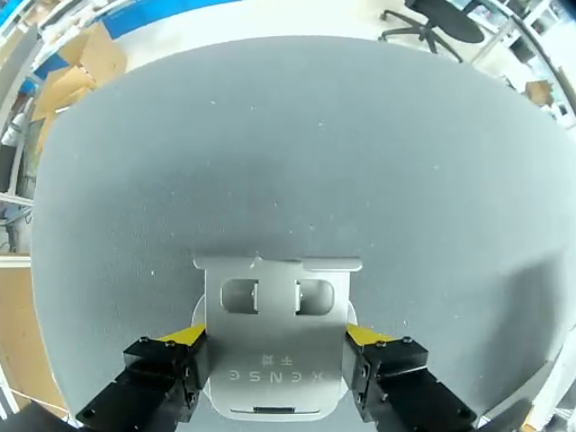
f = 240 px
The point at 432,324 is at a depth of 15.6cm.
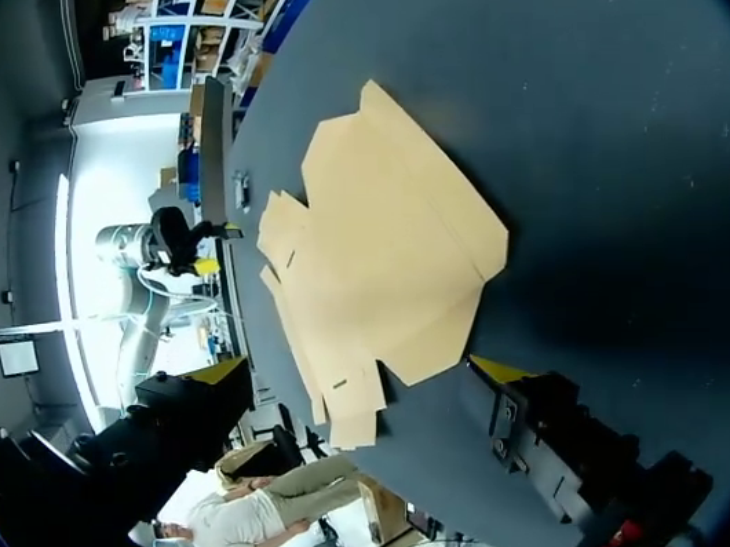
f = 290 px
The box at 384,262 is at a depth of 24.2cm.
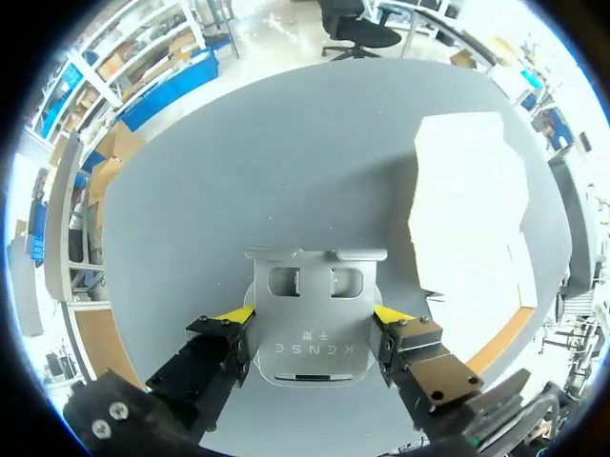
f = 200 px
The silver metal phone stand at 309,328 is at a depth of 9.9cm.
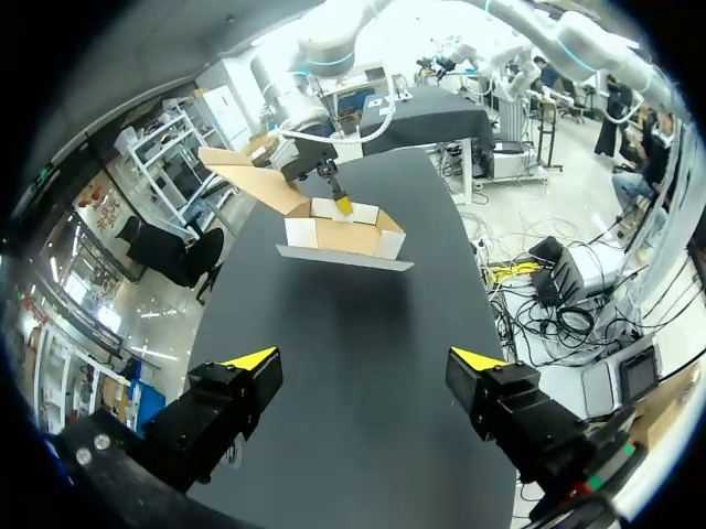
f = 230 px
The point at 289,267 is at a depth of 55.0cm.
